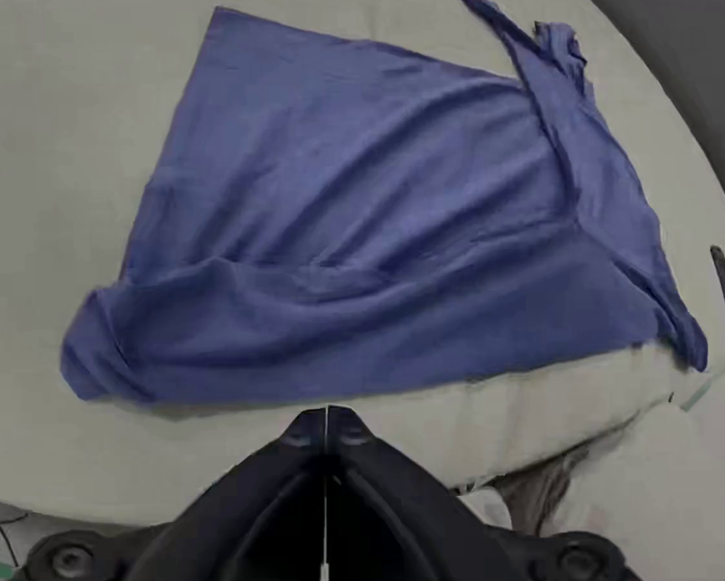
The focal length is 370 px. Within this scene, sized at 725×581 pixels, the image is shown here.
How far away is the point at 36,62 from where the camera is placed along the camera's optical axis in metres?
0.18

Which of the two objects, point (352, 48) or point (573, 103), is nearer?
point (352, 48)

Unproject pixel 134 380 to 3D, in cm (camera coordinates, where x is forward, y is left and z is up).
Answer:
(16.2, 11.6, -5.0)

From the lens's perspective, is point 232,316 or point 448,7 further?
point 448,7

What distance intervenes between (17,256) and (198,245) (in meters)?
0.12

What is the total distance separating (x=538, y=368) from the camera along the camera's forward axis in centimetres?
26.0

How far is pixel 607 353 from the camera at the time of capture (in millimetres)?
299

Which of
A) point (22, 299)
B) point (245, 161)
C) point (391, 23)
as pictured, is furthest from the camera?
point (391, 23)

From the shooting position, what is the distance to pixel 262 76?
24.6 centimetres

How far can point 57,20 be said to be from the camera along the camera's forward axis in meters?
0.19

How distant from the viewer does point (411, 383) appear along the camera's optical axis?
21.9 centimetres

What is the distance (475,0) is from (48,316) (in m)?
0.66

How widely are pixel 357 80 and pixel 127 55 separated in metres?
0.20

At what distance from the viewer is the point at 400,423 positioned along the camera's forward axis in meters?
0.21

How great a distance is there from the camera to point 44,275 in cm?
15.3

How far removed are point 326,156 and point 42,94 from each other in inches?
9.06

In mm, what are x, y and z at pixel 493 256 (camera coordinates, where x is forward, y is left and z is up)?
(262, -98, 24)

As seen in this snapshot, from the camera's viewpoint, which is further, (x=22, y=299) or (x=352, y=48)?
(x=352, y=48)

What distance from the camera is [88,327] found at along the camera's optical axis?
0.16m

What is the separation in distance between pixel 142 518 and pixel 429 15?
57.2 cm

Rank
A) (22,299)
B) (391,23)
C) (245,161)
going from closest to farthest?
(22,299) → (245,161) → (391,23)

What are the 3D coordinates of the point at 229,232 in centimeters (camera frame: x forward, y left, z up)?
(20.1, 7.7, 3.3)

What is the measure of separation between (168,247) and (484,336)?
210 mm
